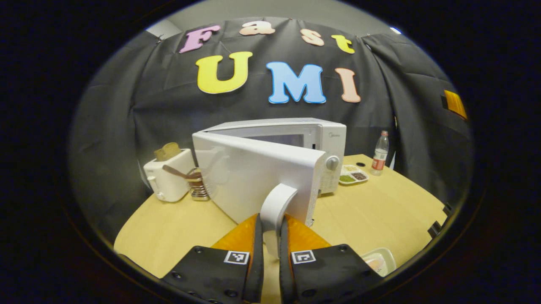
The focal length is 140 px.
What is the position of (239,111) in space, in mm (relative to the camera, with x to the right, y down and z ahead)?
(-174, -277, 714)

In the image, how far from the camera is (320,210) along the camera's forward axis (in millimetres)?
371

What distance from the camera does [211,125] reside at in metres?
0.70

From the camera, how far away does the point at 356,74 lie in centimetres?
69.6

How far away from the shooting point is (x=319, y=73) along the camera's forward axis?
0.69 m

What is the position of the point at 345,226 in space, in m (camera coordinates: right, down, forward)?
(0.208, 0.229, 0.284)

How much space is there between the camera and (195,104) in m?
0.64

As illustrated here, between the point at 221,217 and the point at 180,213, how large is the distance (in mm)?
160

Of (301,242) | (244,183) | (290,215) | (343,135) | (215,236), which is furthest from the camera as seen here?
(343,135)

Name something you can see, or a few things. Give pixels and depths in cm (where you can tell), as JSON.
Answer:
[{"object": "plastic bottle", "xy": [380, 153], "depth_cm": 47.5}, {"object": "white toaster", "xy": [167, 179], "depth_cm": 37.2}, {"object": "white microwave", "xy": [296, 135]}, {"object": "small metal rack", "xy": [198, 188], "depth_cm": 43.4}, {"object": "divided snack dish", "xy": [352, 174], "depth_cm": 55.6}, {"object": "wooden table", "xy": [380, 215]}]

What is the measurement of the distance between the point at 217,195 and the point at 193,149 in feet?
1.66

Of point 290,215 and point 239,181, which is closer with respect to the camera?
point 290,215

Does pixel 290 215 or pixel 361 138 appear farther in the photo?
pixel 361 138

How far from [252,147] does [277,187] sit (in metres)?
0.06

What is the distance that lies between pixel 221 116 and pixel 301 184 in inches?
27.97

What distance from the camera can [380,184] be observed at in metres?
0.44

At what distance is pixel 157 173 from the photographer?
34.7 centimetres

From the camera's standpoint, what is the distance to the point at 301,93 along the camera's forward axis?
72.1 cm
